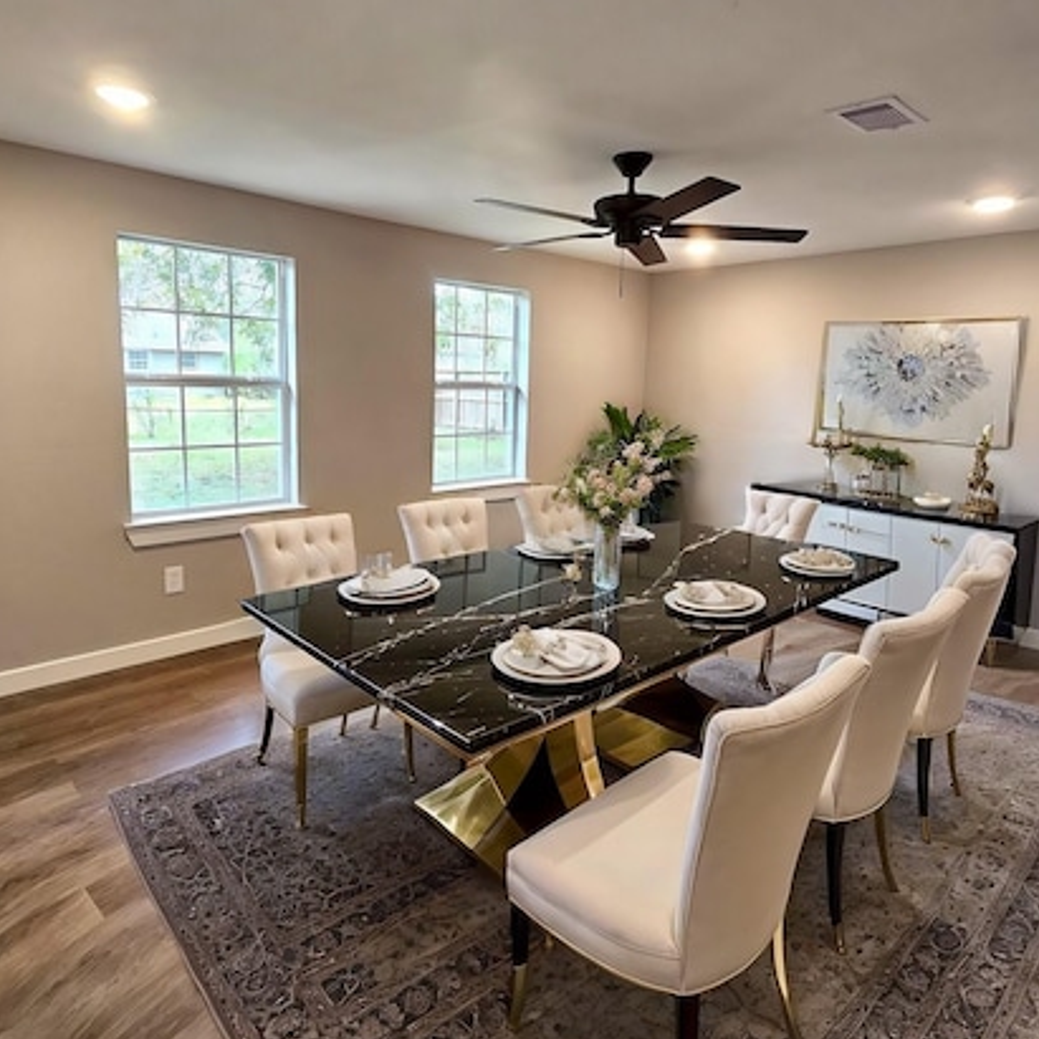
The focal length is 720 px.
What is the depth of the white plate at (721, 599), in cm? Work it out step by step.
Endpoints: (663, 599), (765, 599)
True span ≈ 33.7 cm
Apparent span = 765 − 663 = 102 px
Distance from the camera = focal length × true span ÷ apparent span = 720 × 33.7 ÷ 102 = 237.9 cm
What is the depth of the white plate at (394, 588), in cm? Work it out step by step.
Endpoints: (337, 594), (439, 580)
True span ≈ 34.3 cm
Apparent span = √((439 − 337)² + (594 − 580)²) = 103 px
Distance from the camera = focal length × true span ÷ apparent span = 720 × 34.3 ÷ 103 = 239.8 cm
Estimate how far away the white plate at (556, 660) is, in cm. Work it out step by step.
Endpoints: (491, 653), (621, 661)
True span ≈ 33.7 cm
Apparent span = √((621 − 491)² + (661 − 653)²) = 130 px
Distance from the camera = focal length × true span ÷ apparent span = 720 × 33.7 ÷ 130 = 186.6 cm
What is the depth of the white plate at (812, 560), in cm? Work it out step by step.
Endpoints: (779, 558), (855, 567)
True span ≈ 30.8 cm
Apparent span = √((855 − 779)² + (567 − 558)²) = 77 px
Distance from the camera = focal length × true span ÷ apparent span = 720 × 30.8 ÷ 77 = 288.0 cm
